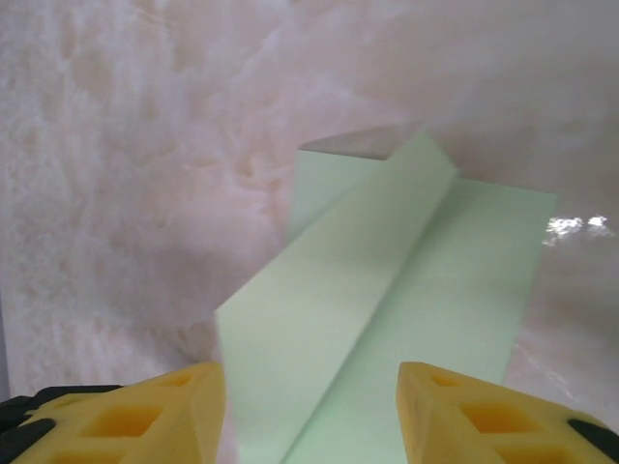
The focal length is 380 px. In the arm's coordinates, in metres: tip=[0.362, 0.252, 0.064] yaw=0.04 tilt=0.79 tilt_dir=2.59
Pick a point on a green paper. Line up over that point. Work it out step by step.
Green paper: pixel (450, 314)
Going straight down, the gripper lands at: (406, 332)
Gap right in the image ~ 0.015 m
Gap up in the image ~ 0.008 m
Image right, in the arm's axes = (cos(yaw), sin(yaw)) = (cos(0.04), sin(0.04)) = (0.999, 0.040)
Image up, in the arm's axes = (-sin(yaw), cos(yaw)) = (-0.040, 0.999)
Move = gap right * image right + gap up * image up = 0.015 * (0.999, 0.040) + 0.008 * (-0.040, 0.999) = (0.015, 0.009) m
Goal = tip + move = (0.362, 0.252) + (0.015, 0.009) = (0.377, 0.261) m
Distance to move = sqrt(0.015**2 + 0.009**2) = 0.017 m
Lined up before moving (within 0.02 m)? 0.017 < 0.02, so yes
